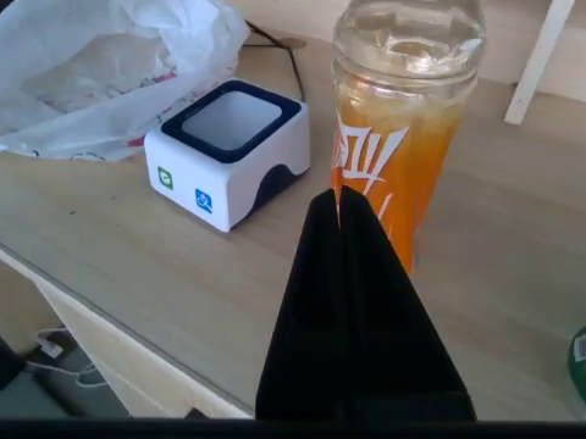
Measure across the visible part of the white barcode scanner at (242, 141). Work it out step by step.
Real size ≈ 13.0 cm
Edges: (168, 197), (296, 101)
Apparent size = √((296 - 168)² + (197 - 101)²) = 160 px
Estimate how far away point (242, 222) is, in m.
0.322
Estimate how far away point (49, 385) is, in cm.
126.6
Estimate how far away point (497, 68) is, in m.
0.529
